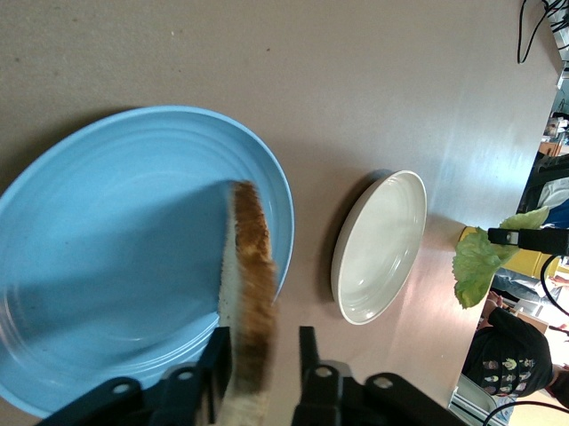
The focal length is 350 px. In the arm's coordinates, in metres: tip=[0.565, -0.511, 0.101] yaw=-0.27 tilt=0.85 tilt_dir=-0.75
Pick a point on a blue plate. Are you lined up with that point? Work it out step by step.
Blue plate: at (106, 248)
Going straight down, the gripper lands at: (164, 267)
Error right in the image ≈ -0.032 m
Error up in the image ≈ 0.028 m
Image right, in the arm's axes = (cos(yaw), sin(yaw)) = (cos(-0.27), sin(-0.27)) = (0.964, -0.267)
Image up, in the arm's axes = (-sin(yaw), cos(yaw)) = (0.267, 0.964)
Move = error right · image right + error up · image up = -0.032 · (0.964, -0.267) + 0.028 · (0.267, 0.964) = (-0.023, 0.036) m
Target = tip + move = (0.565, -0.511) + (-0.023, 0.036) = (0.542, -0.475) m
Length of the move = √((-0.023)² + 0.036²) = 0.043 m
Lined up (within 0.02 m)? 0.043 ≥ 0.02, so no
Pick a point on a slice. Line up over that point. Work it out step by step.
Slice: at (250, 258)
Going straight down, the gripper lands at: (164, 267)
Error right in the image ≈ 0.005 m
Error up in the image ≈ 0.041 m
Image right, in the arm's axes = (cos(yaw), sin(yaw)) = (cos(-0.27), sin(-0.27)) = (0.964, -0.267)
Image up, in the arm's axes = (-sin(yaw), cos(yaw)) = (0.267, 0.964)
Move = error right · image right + error up · image up = 0.005 · (0.964, -0.267) + 0.041 · (0.267, 0.964) = (0.016, 0.038) m
Target = tip + move = (0.565, -0.511) + (0.016, 0.038) = (0.581, -0.473) m
Length of the move = √(0.016² + 0.038²) = 0.041 m
Lined up before moving (within 0.02 m)? 0.041 ≥ 0.02, so no
